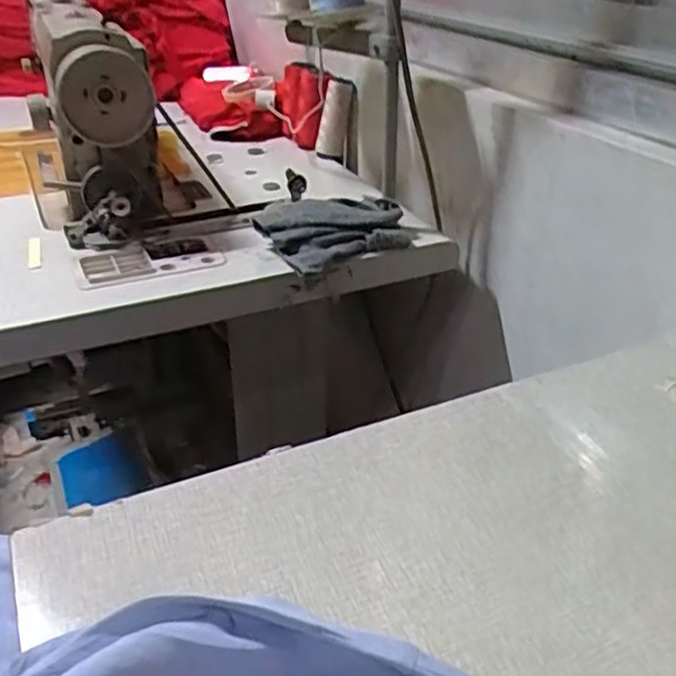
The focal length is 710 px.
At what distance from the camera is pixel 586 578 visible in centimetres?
39.9

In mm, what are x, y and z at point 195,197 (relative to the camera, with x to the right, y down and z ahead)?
(-184, -180, 910)

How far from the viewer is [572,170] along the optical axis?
2.276ft

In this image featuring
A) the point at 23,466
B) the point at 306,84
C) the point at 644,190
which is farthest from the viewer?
the point at 23,466

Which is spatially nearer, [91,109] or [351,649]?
[351,649]

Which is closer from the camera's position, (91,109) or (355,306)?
(91,109)

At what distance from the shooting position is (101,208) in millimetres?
762

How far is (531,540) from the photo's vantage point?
1.408 ft

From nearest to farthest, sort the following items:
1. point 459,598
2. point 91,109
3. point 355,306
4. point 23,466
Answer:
point 459,598
point 91,109
point 355,306
point 23,466

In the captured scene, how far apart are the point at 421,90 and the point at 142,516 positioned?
621 mm

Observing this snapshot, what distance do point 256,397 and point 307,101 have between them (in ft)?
1.560

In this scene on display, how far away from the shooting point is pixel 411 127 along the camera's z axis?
2.896 ft

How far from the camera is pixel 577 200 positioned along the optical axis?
0.693 meters

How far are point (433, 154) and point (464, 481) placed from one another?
0.541 meters

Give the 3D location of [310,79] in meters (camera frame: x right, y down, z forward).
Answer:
(-0.040, -0.380, 1.036)

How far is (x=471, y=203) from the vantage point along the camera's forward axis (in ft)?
2.791

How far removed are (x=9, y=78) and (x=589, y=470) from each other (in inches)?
48.67

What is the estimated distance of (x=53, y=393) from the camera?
5.535 feet

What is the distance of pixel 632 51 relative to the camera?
622 millimetres

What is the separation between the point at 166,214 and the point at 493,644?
64.9 centimetres

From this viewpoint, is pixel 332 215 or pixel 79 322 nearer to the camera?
pixel 79 322

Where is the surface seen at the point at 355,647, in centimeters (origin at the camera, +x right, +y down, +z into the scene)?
(0.9, 15.1, 34.5)

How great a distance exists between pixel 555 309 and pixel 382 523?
41.1cm
